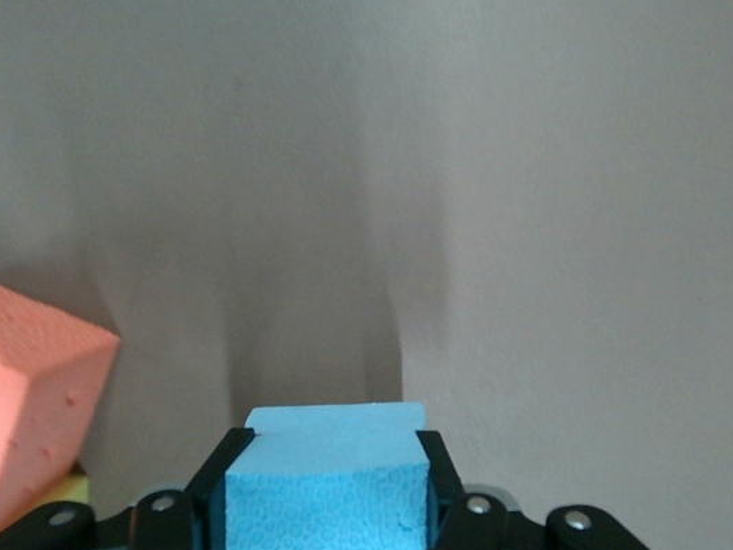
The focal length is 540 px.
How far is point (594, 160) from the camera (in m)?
0.210
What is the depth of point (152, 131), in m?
0.207
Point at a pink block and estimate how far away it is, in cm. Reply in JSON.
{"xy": [14, 369], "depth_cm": 15.9}
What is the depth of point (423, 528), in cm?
13.2
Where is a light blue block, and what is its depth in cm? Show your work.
Location: (327, 487)
Opposite edges: (227, 503), (425, 503)
Apparent size = 425 - 227 = 198 px
Actual size ≈ 4.9 cm
Distance = focal length · actual size / apparent size = 540 · 4.9 / 198 = 13.4 cm
